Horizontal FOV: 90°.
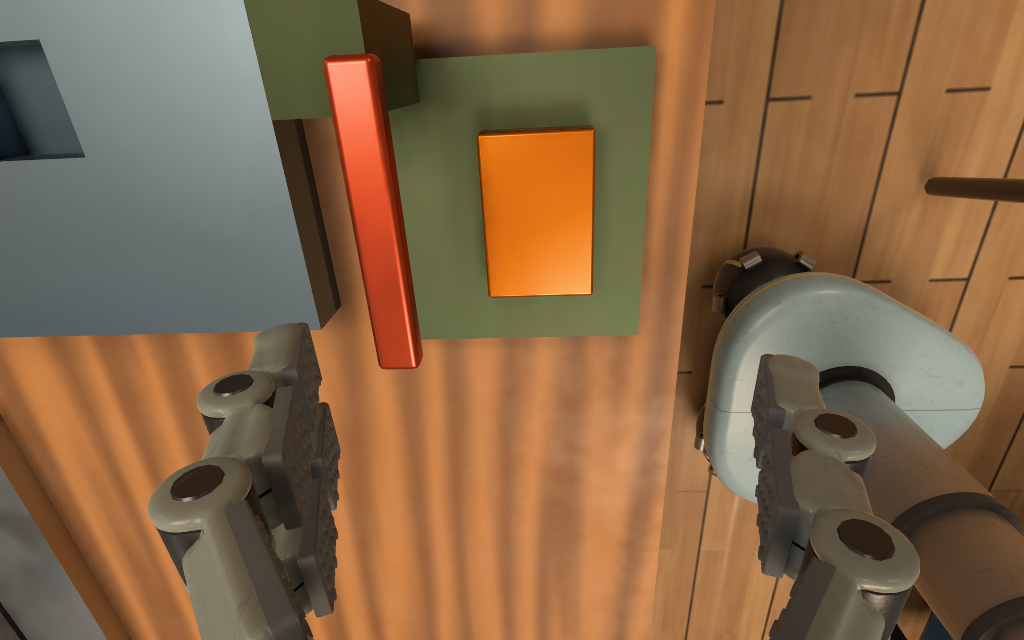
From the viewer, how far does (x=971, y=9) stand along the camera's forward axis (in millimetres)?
900

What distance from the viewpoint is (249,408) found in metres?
0.10

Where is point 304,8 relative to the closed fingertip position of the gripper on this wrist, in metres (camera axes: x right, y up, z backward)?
(-0.079, 0.128, -0.037)

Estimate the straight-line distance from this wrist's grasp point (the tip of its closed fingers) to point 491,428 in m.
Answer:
0.24

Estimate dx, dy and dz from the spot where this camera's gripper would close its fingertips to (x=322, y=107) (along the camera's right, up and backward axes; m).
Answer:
(-0.078, 0.099, -0.051)

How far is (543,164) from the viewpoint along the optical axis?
0.865 ft

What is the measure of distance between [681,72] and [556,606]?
16.85 inches

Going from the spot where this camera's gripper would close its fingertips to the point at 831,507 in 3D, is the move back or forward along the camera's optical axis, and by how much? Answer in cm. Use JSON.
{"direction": "back", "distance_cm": 5.3}

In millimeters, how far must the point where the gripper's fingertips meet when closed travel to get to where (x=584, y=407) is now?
227

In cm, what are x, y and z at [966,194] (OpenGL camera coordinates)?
(78.5, 21.7, -89.4)

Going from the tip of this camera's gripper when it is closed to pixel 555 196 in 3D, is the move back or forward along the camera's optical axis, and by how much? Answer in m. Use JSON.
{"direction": "forward", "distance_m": 0.126}

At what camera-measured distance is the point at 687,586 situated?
156.7 centimetres

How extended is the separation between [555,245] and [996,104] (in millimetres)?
1167

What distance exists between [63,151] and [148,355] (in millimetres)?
139

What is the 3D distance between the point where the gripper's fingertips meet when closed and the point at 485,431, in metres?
0.24

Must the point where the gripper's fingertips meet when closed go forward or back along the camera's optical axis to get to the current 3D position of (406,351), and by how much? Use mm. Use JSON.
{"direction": "forward", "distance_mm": 70}

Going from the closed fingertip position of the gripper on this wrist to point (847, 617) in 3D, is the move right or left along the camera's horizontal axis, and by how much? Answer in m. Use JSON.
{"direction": "right", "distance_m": 0.042}

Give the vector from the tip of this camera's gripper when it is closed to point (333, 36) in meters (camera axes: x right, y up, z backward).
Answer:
(-0.070, 0.120, -0.040)

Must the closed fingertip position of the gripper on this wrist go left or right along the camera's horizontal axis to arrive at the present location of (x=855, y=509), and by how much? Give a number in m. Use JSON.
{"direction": "right", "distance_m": 0.055}

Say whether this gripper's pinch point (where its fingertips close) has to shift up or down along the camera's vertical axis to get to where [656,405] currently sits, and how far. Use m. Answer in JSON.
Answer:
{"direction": "down", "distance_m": 0.041}
